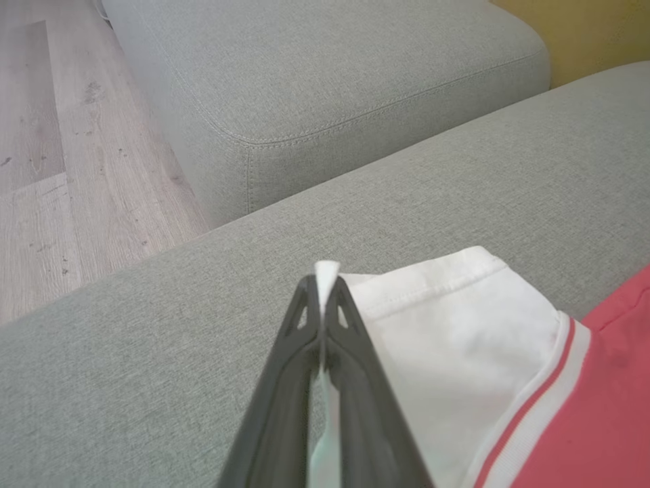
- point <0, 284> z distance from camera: 63 centimeters
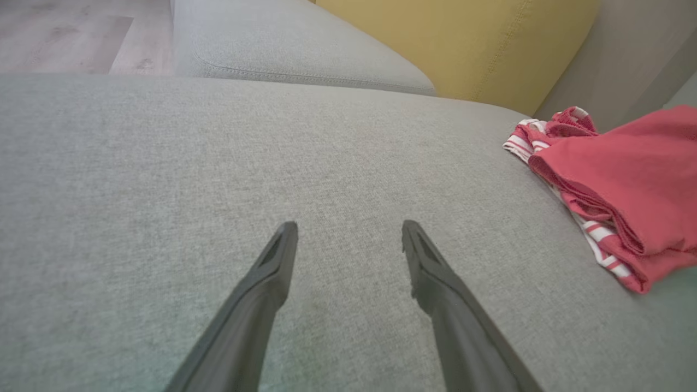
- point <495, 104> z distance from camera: 66 centimeters
